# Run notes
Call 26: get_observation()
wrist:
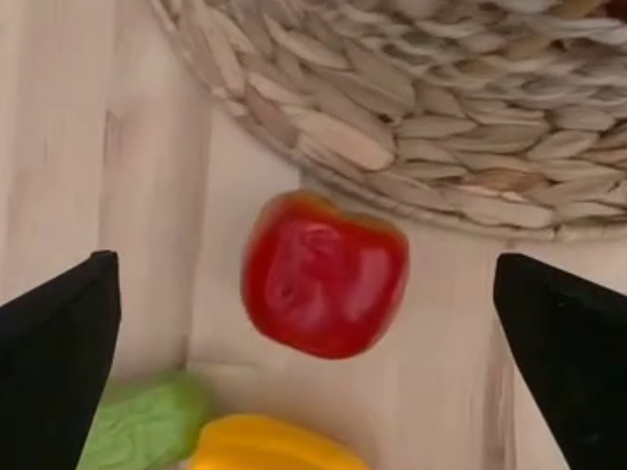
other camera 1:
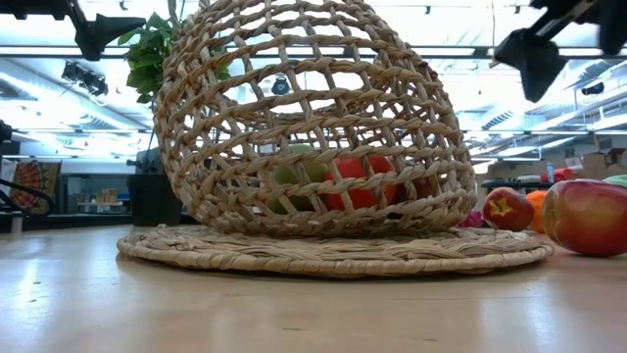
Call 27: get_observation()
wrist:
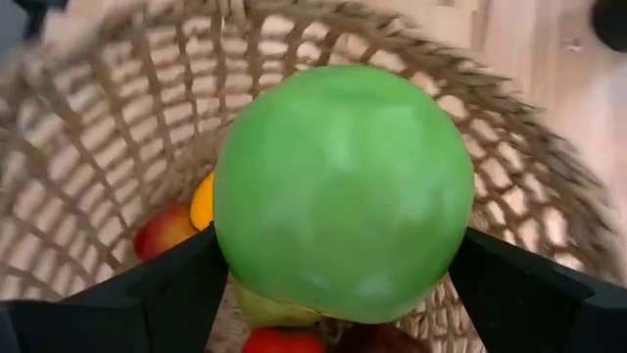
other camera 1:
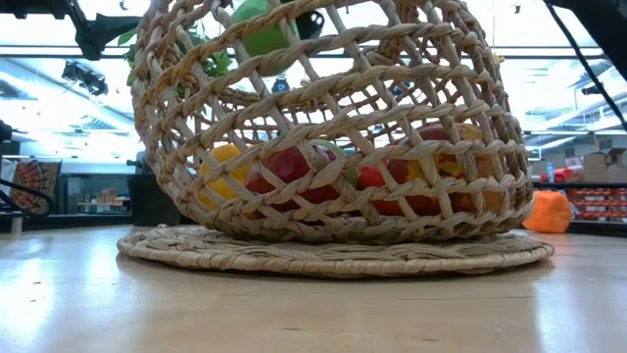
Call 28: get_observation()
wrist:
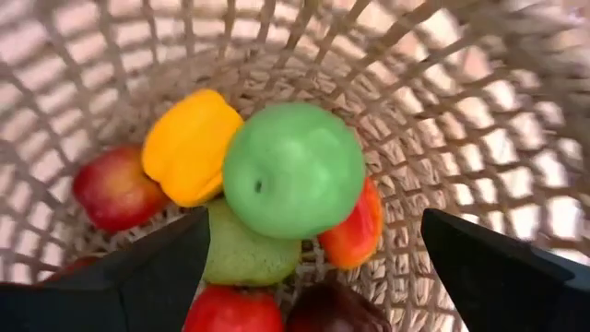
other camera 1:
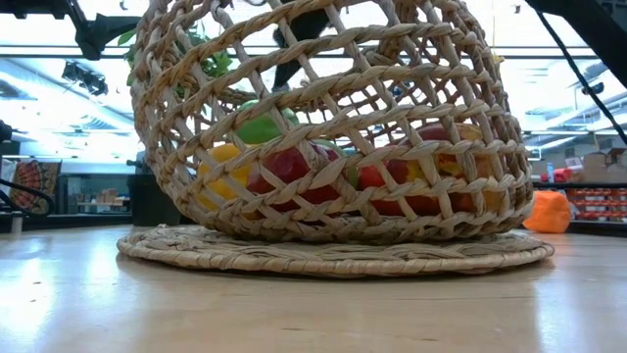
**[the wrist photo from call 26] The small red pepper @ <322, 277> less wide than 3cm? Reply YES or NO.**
NO

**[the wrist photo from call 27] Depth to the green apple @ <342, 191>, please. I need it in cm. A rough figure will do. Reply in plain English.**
The green apple @ <342, 191> appears at a camera distance of 7cm.

